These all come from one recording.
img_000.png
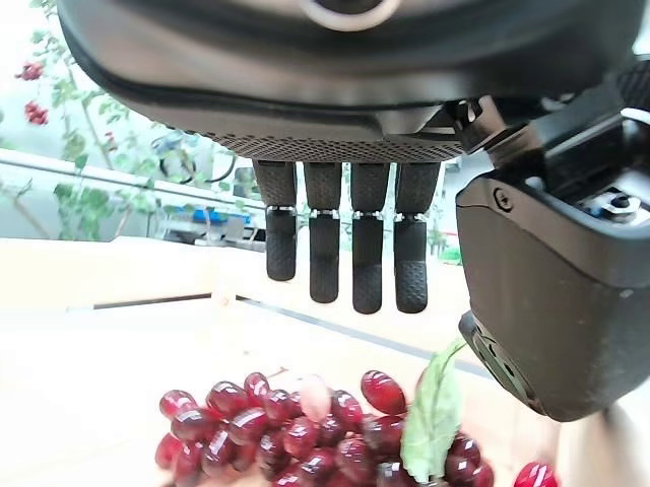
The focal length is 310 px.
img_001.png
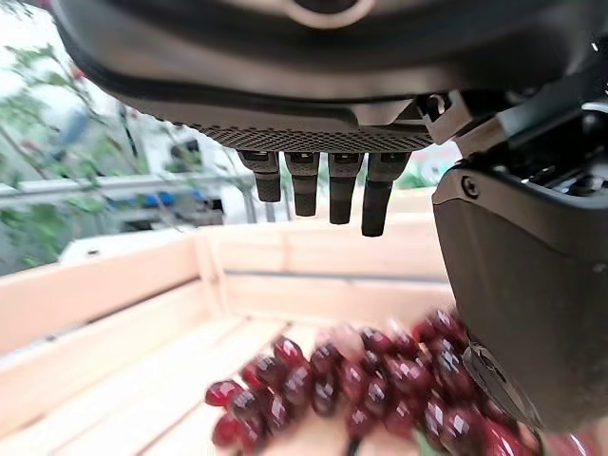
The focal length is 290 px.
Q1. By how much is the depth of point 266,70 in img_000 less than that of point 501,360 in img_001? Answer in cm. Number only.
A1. 3.4

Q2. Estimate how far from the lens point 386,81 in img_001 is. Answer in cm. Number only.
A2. 4.9

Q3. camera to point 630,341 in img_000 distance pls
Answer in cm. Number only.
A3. 6.4

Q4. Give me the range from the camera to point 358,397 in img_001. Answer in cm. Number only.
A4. 18.6

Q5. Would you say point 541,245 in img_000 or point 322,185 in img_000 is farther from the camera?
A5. point 322,185 in img_000

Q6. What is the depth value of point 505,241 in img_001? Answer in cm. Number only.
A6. 6.3

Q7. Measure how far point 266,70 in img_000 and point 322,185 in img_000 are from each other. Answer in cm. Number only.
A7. 8.8

